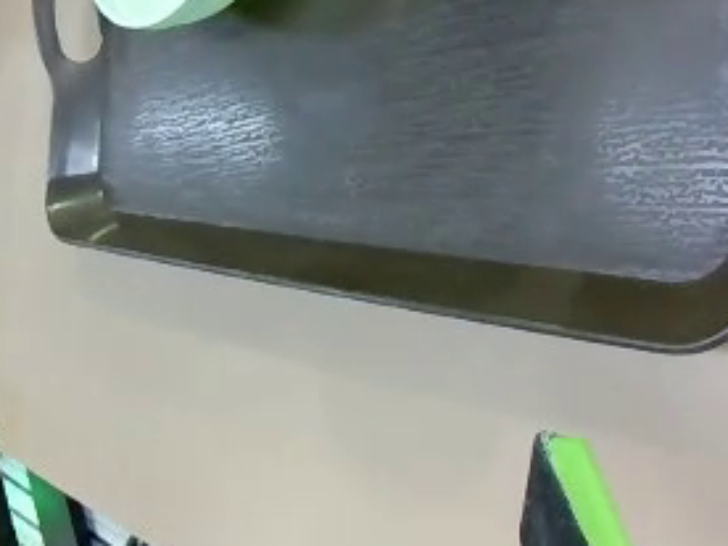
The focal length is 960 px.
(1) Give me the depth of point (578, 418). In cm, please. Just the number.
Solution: 32.5
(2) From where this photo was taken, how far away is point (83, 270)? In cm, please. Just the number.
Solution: 52.8
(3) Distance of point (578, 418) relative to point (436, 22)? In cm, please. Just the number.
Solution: 15.7
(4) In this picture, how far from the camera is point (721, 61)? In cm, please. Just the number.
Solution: 28.6
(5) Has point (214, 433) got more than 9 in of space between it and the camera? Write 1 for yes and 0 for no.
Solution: 1
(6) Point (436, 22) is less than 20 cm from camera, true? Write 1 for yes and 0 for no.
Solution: 0
